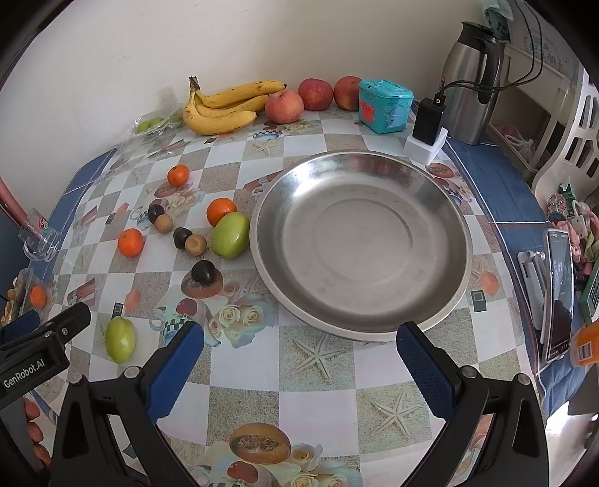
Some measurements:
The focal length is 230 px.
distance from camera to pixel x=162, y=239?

That's 26.8 centimetres.

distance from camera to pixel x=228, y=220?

That's 22.5 centimetres.

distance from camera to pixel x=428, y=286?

That's 20.3 centimetres.

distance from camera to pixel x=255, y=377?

That's 18.0 centimetres.

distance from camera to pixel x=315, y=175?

That's 27.1 centimetres.

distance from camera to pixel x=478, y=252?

That's 21.6 centimetres.

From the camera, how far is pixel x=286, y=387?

I'd say 17.4 centimetres.

